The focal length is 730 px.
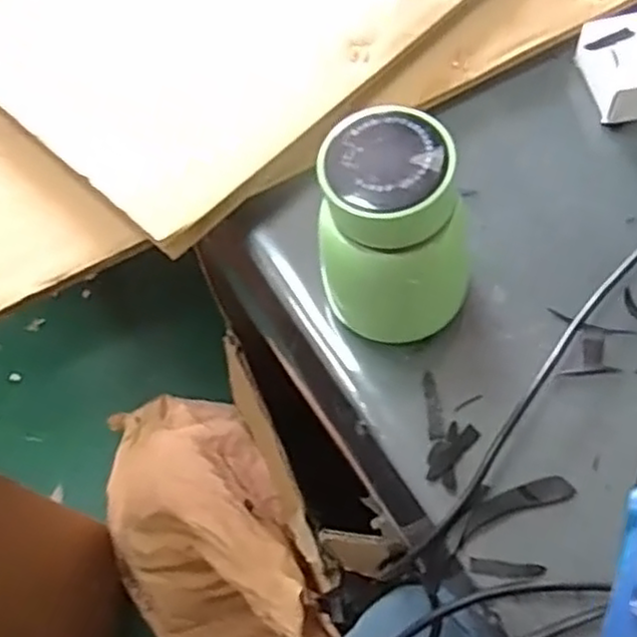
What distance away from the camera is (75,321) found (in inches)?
58.65

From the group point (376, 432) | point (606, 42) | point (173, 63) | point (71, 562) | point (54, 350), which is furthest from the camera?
point (54, 350)

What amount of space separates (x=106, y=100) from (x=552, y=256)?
32.4 centimetres

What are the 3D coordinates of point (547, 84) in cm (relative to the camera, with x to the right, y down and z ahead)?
(16.0, -16.3, 48.8)

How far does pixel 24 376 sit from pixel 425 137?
1296 mm

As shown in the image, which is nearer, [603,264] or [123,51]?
[603,264]

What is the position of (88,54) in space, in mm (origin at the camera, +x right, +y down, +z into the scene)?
(-163, -192, 551)

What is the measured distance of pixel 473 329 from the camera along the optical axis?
1.360 feet

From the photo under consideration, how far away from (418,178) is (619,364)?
170 mm

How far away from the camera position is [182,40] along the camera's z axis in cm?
55.0

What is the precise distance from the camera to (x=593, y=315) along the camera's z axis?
15.87 inches

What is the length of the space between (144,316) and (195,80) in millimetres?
1050

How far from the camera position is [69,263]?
0.451 meters

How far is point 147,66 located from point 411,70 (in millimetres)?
198

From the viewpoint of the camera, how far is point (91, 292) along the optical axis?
148.7 centimetres

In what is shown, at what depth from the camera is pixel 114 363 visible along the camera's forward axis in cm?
153.6

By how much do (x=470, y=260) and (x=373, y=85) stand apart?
135 mm

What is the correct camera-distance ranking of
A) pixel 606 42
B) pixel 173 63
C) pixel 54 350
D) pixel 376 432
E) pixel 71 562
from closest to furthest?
pixel 376 432, pixel 606 42, pixel 173 63, pixel 71 562, pixel 54 350

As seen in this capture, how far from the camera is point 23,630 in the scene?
98.8cm

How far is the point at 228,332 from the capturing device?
0.781 m

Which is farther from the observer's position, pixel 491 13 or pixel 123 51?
pixel 123 51

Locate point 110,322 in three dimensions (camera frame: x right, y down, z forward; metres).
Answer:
(-0.404, 0.006, 1.524)

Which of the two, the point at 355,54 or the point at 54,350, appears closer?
the point at 355,54
